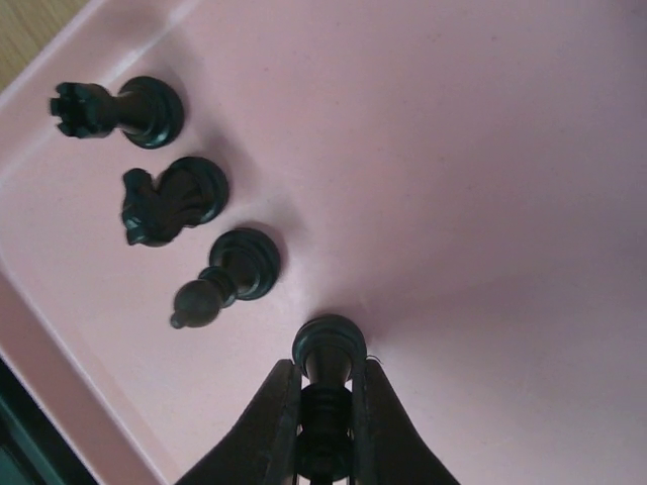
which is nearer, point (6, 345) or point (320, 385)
point (320, 385)

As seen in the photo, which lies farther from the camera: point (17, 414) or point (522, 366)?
point (17, 414)

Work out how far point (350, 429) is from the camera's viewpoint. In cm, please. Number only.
7.9

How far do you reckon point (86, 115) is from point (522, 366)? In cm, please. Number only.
11.4

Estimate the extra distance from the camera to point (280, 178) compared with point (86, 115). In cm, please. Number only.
2.2

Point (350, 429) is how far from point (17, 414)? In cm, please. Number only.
15.6

